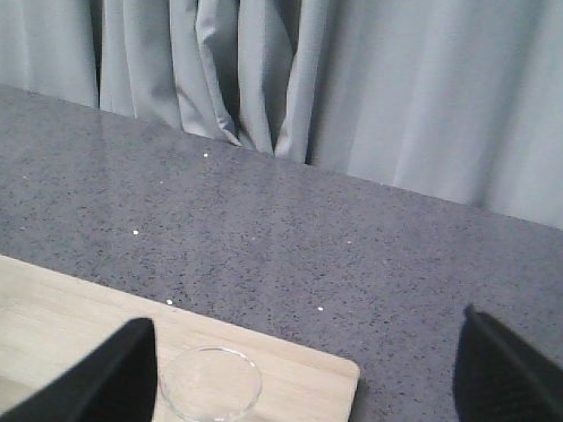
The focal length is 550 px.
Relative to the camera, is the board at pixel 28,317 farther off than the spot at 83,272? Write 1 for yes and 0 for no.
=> 0
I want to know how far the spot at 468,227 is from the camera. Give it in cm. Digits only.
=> 60
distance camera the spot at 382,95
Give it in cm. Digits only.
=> 64
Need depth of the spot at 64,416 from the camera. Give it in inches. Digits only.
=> 3
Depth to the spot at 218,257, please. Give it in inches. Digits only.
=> 20
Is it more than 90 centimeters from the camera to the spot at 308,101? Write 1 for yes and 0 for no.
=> 0
